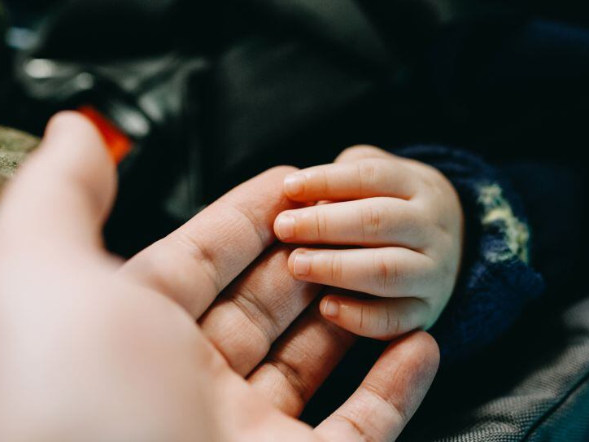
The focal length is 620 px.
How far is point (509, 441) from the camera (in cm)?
16.6
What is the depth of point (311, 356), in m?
0.182
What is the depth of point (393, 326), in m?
0.171
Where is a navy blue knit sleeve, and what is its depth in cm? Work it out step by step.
Pixel: (483, 255)
Endpoints: (476, 156), (488, 343)
Span in the image = √((488 - 476)² + (343 - 156)²) = 187 px
Actual span ≈ 5.8 cm
Distance = focal length × actual span / span in the image = 620 × 5.8 / 187 = 19.2 cm
